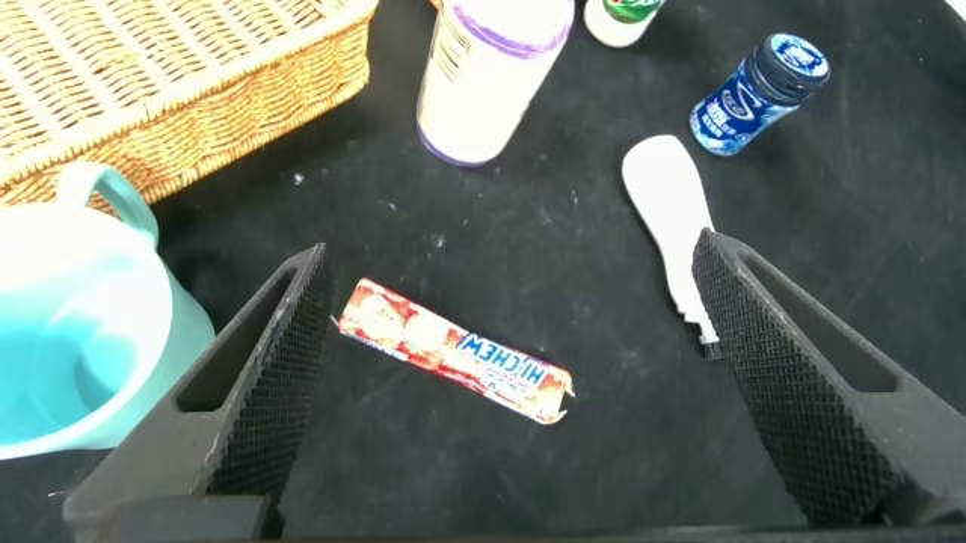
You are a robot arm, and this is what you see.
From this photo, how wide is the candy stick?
2.7 centimetres
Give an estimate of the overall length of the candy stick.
12.4 centimetres
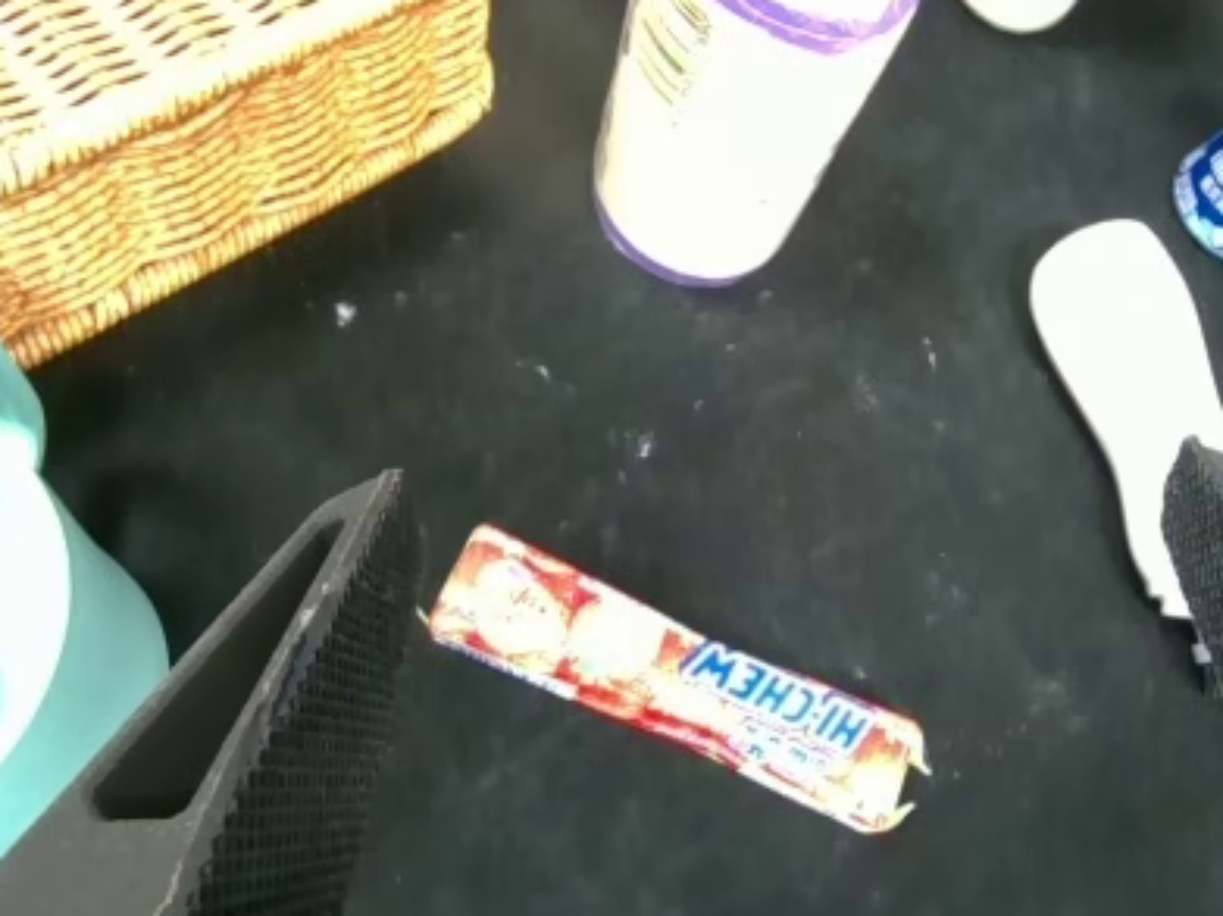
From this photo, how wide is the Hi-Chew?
2.7 centimetres
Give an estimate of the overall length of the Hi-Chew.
12.6 centimetres
